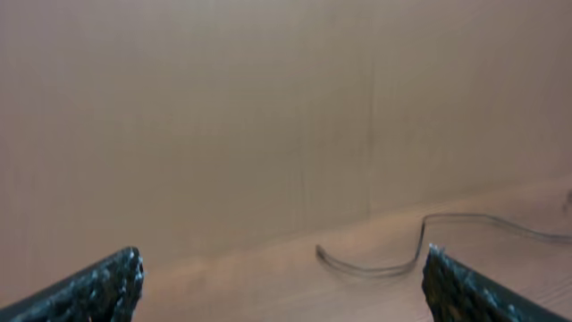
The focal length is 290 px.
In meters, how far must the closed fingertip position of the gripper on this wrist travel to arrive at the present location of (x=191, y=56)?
0.440

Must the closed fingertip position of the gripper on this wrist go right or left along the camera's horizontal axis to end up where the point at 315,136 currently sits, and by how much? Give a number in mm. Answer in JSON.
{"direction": "right", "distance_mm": 54}

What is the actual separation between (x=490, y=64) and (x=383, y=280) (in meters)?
0.478

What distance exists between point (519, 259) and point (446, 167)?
224mm

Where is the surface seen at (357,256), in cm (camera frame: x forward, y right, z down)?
(56.0, 13.5, 18.3)

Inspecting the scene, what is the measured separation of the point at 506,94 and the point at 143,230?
0.797 metres

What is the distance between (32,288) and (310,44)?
26.64 inches

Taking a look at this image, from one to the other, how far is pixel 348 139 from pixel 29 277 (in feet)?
2.133

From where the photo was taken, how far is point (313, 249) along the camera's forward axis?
0.587 metres

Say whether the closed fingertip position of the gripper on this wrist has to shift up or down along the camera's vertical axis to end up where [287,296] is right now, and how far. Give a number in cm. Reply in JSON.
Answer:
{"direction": "down", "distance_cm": 19.6}

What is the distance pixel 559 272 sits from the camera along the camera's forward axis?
482 millimetres

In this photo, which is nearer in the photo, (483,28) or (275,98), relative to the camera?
(275,98)

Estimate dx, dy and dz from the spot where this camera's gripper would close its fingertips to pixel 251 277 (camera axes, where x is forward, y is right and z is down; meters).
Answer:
(0.442, -0.065, 0.182)

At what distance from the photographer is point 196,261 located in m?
0.590

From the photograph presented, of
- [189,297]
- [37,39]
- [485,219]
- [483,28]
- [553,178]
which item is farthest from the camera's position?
[553,178]

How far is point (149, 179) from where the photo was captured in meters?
0.514

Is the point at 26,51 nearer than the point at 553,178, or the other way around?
the point at 26,51

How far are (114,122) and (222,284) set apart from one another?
13.19 inches

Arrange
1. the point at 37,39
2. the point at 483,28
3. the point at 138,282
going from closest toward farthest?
the point at 138,282
the point at 37,39
the point at 483,28

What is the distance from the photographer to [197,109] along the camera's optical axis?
0.489 m

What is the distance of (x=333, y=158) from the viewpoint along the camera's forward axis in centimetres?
58.4

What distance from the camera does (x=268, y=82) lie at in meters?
0.500

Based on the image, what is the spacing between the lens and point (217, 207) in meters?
0.563

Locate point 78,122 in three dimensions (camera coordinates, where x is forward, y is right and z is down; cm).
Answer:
(45.5, -33.0, -6.2)

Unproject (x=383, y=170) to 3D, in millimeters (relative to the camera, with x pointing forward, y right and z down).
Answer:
(622, 207, 19)

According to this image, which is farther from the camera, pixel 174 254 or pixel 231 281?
pixel 174 254

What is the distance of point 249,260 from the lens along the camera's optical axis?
0.579m
